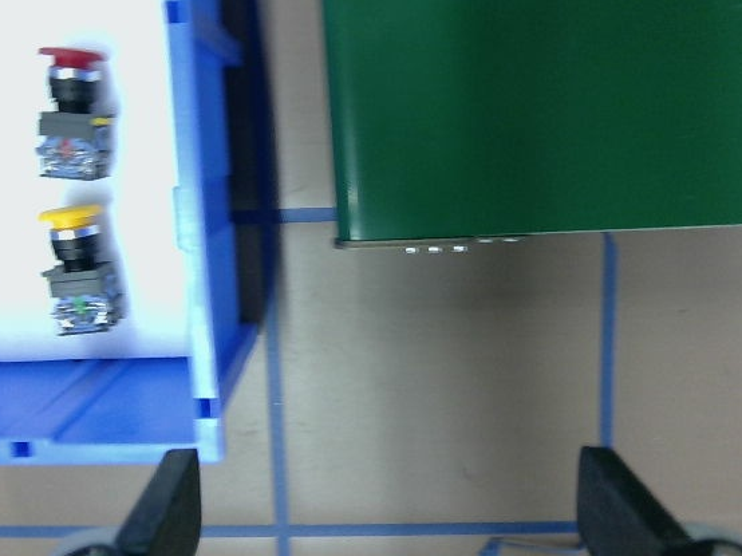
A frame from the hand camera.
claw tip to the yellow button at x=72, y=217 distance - 11.3 inches
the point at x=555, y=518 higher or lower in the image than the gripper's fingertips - lower
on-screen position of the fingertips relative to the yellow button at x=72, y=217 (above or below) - below
